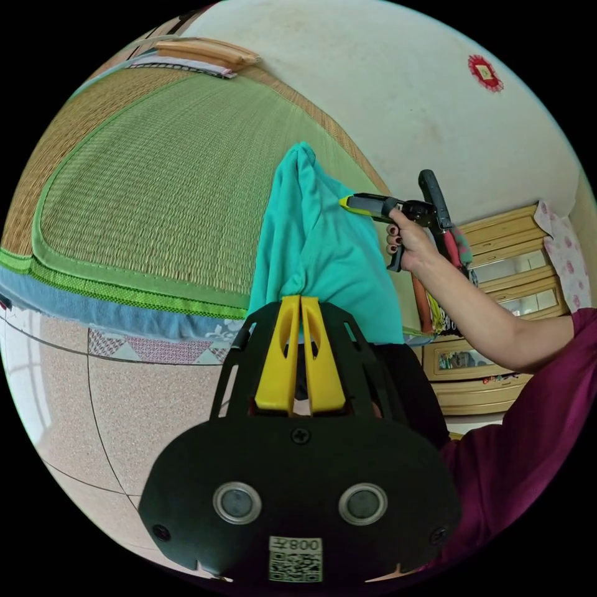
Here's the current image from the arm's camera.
pixel (196, 186) observed depth (inches): 9
pixel (392, 176) depth from viewpoint (inches): 51
pixel (453, 355) camera range (inches): 67
pixel (215, 368) depth from viewpoint (inches): 36
farther from camera (pixel (166, 384) vs pixel (409, 183)): pixel (409, 183)
estimated depth of pixel (244, 280) (inches): 10
distance from pixel (453, 355) to pixel (392, 176) (inches): 88
